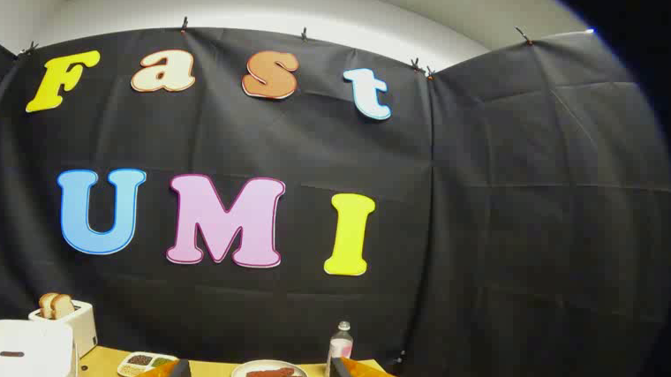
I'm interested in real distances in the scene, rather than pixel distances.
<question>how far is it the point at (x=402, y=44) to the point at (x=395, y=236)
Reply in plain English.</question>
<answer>A string stretched from the point at (x=402, y=44) to the point at (x=395, y=236) would measure 1.255 m.</answer>
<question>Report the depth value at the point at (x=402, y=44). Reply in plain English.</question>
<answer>Seen from the camera, the point at (x=402, y=44) lies at a depth of 1.453 m.</answer>
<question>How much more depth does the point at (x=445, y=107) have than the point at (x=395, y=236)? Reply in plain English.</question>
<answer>Taking the point at (x=395, y=236) as the reference, the point at (x=445, y=107) is farther away by 0.211 m.</answer>
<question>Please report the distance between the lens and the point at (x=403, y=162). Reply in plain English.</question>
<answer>Looking through the camera, the point at (x=403, y=162) is about 1.155 m away.</answer>
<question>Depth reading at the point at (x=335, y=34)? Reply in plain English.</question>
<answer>In this image, the depth of the point at (x=335, y=34) is roughly 1.237 m.</answer>
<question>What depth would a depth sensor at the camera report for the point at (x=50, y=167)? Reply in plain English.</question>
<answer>Measured from the camera, the point at (x=50, y=167) is 0.554 m away.</answer>
